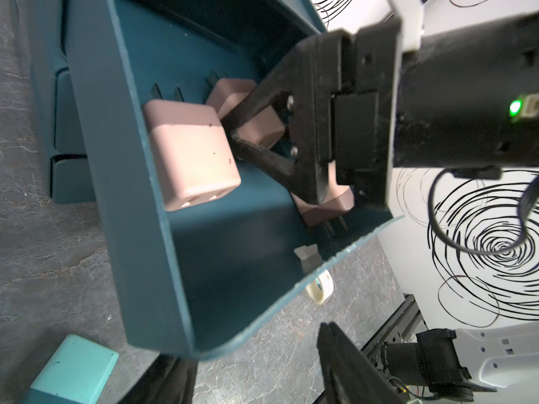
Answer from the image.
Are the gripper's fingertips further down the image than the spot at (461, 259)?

yes

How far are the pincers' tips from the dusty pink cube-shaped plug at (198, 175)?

70 millimetres

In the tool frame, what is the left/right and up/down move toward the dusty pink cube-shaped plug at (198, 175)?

left 28 millimetres, up 51 millimetres

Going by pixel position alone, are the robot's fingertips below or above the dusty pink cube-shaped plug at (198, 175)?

below

